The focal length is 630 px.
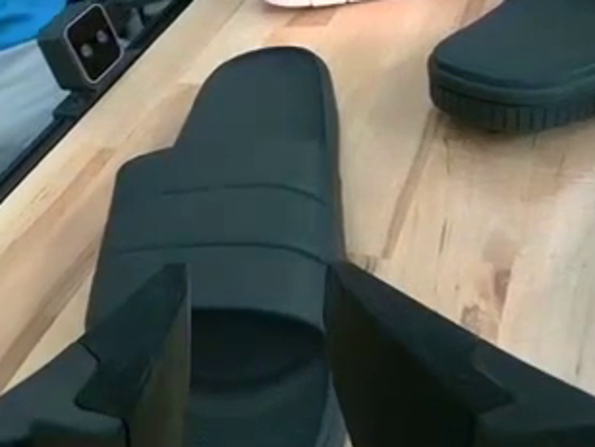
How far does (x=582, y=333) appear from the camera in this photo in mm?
222

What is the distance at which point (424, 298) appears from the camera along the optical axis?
0.243 m

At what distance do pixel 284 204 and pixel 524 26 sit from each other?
174 millimetres

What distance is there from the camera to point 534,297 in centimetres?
23.5

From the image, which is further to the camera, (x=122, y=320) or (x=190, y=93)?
(x=190, y=93)

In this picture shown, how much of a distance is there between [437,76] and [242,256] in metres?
0.149

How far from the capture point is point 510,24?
315mm

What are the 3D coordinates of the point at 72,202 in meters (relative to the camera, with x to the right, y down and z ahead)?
(-0.124, -0.011, 0.331)

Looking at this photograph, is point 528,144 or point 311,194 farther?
point 528,144

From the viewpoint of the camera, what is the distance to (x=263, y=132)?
0.940 feet

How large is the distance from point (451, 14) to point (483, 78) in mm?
123

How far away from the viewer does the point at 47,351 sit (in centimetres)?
25.8

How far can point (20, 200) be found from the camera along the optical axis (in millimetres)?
343

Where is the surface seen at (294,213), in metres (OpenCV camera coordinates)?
(-0.002, -0.003, 0.211)

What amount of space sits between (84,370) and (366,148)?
259 millimetres

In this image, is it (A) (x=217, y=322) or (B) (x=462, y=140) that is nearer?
(A) (x=217, y=322)

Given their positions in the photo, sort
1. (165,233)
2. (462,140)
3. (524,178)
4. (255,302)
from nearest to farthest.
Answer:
(255,302) → (165,233) → (524,178) → (462,140)

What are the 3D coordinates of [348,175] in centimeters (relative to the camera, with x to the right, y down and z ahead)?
(2.3, -2.3, 30.1)

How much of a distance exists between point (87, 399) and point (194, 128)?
25.6 cm

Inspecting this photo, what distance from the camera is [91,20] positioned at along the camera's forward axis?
15.46 inches

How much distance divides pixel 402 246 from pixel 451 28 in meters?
0.175

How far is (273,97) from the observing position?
30.5cm

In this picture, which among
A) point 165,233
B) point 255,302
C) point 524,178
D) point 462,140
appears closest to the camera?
point 255,302
